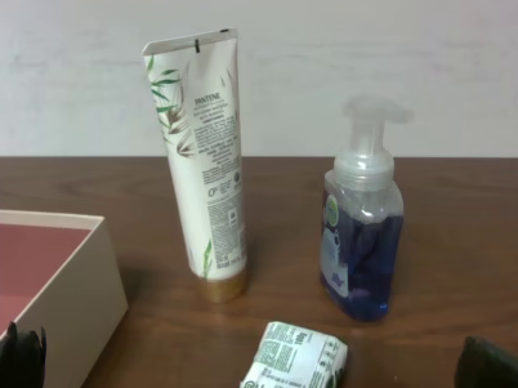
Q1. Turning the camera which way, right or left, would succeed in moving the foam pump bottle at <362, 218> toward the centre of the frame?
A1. right

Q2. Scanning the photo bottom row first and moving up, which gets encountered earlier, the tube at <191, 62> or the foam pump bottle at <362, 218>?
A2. the foam pump bottle

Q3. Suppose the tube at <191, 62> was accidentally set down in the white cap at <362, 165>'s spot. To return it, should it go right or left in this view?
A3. left

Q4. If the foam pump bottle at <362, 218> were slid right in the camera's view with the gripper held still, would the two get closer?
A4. no

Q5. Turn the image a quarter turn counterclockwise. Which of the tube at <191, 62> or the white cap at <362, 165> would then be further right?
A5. the white cap

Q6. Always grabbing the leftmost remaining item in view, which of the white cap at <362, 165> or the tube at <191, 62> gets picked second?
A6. the white cap

